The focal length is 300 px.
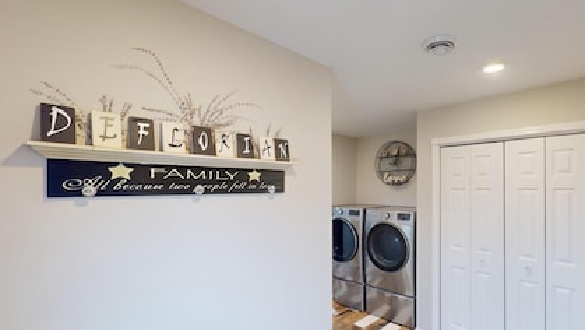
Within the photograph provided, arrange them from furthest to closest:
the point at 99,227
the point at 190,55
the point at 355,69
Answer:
the point at 355,69
the point at 190,55
the point at 99,227

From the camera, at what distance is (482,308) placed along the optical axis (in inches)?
90.1

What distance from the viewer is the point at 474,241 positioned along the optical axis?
2.37m

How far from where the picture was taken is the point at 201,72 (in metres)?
1.50

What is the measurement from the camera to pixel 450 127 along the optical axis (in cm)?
257

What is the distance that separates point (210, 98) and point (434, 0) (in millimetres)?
1070

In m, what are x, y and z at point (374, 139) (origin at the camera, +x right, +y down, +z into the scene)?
(1.22, -0.36, 4.20)

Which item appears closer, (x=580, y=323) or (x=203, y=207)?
(x=203, y=207)

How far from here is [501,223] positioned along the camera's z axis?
2.19 meters

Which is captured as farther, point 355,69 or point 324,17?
point 355,69

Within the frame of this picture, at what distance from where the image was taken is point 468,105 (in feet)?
8.02

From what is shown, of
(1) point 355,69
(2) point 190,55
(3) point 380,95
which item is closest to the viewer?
(2) point 190,55

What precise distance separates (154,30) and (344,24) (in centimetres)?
81

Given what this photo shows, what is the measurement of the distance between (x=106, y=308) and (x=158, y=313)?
18 cm

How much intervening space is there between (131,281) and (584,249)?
8.81 feet

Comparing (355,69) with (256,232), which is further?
(355,69)

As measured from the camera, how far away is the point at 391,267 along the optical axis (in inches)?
120

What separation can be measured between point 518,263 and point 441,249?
2.15 feet

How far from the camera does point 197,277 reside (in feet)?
4.62

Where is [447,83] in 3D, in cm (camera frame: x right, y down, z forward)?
(116, -60, 209)

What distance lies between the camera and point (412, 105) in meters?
2.68

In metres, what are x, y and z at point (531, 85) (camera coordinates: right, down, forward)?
(1.79, -0.59, 2.01)

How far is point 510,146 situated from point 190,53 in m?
2.31
